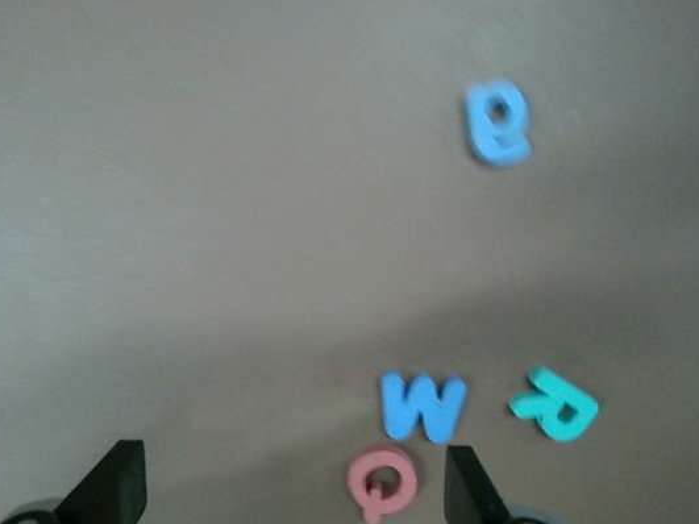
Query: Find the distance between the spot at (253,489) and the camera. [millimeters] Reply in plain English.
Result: The camera is 249 millimetres from the spot at (253,489).
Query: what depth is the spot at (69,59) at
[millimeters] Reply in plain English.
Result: Roughly 226 millimetres.
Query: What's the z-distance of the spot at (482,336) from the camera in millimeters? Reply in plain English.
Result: The depth is 240 millimetres.
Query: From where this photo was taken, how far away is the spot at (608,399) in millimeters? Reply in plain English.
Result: About 243 millimetres from the camera.
